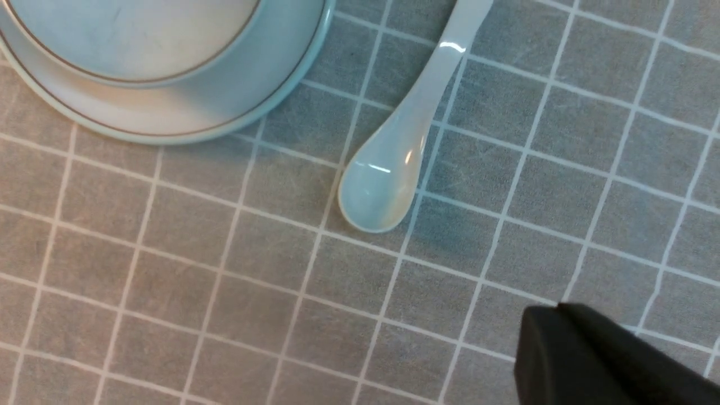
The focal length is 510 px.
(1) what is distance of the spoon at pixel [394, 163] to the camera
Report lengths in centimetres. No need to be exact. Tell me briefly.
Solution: The spoon at pixel [394, 163] lies at roughly 27 centimetres from the camera.
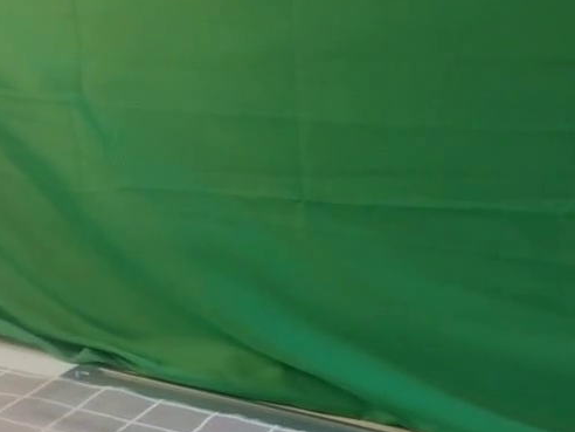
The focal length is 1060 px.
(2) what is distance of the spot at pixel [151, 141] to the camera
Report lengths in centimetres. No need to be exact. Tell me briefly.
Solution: The spot at pixel [151, 141] lies at roughly 81 centimetres from the camera.
